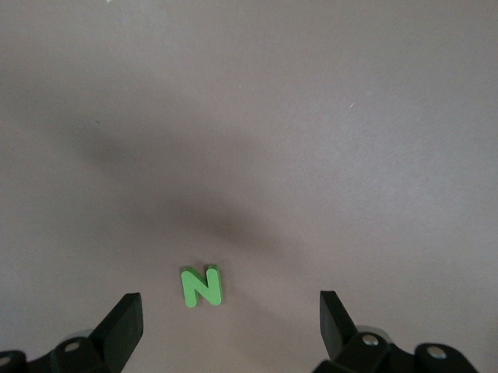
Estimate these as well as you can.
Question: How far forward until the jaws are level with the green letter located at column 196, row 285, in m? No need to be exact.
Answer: ~0.07 m

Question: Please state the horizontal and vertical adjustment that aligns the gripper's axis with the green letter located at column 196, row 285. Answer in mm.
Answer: 32 mm to the left; 26 mm down

